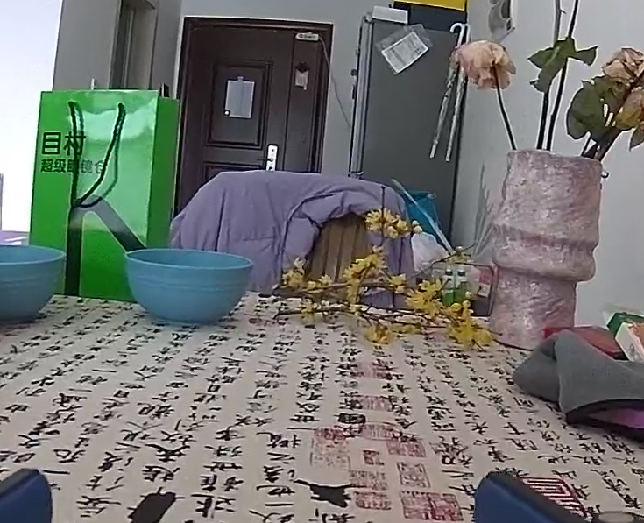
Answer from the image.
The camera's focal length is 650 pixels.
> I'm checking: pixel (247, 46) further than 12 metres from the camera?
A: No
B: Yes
A: No
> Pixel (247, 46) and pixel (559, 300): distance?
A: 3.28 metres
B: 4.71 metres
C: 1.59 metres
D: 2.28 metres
B: 4.71 metres
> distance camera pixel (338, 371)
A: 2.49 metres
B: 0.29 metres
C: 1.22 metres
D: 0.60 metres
D: 0.60 metres
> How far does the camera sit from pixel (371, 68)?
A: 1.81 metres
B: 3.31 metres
B: 3.31 metres
